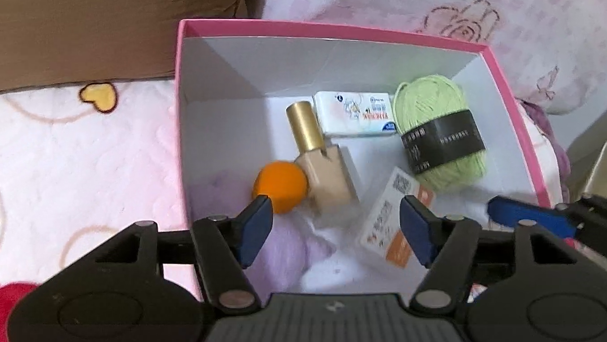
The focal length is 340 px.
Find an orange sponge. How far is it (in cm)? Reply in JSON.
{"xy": [280, 186], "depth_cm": 24.4}
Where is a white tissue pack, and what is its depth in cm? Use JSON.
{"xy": [356, 113], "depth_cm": 31.6}
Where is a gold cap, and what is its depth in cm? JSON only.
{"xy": [305, 127], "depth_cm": 28.5}
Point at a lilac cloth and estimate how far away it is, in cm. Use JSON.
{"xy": [280, 251], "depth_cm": 22.7}
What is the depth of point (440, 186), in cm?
30.1
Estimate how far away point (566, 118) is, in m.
0.804
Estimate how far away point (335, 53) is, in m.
0.267
